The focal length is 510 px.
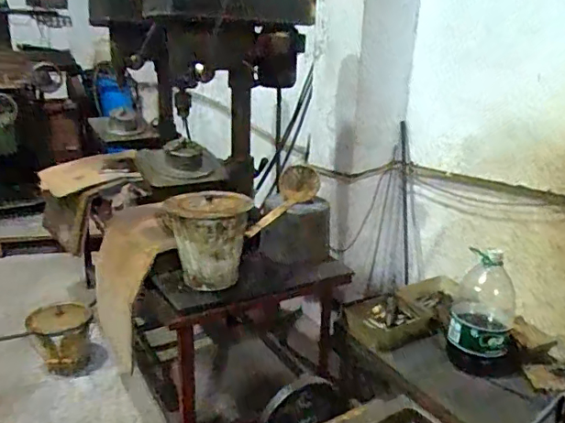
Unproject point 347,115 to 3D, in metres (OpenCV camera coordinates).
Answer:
(0.283, -0.420, 2.235)

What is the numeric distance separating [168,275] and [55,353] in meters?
0.796

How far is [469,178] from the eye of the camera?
1.979m

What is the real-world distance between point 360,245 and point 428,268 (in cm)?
30.8

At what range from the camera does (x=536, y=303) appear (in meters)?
1.752

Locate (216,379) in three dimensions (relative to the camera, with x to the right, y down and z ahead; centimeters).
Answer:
(-29.6, 74.9, 227.3)

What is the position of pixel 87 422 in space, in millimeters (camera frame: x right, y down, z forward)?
(-727, 788, 1903)

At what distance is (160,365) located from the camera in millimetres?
2104

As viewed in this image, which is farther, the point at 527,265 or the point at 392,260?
the point at 392,260

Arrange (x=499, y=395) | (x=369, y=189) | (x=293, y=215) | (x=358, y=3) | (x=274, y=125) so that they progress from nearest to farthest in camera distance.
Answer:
(x=499, y=395), (x=293, y=215), (x=358, y=3), (x=369, y=189), (x=274, y=125)

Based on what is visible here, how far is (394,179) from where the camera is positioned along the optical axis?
7.197ft

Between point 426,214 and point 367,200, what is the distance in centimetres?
25.8

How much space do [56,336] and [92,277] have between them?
0.557m

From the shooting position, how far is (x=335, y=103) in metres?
2.301

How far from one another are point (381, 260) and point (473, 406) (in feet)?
2.969

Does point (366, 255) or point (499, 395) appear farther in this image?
point (366, 255)

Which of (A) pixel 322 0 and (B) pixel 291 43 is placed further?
(A) pixel 322 0

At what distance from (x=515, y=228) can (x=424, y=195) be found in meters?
0.430

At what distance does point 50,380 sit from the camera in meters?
2.160

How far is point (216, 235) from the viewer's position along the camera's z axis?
143.4cm

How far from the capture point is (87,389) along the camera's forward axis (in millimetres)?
2057

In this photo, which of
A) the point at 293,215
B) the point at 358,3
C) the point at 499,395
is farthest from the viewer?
the point at 358,3

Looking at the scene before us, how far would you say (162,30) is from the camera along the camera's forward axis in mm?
1893
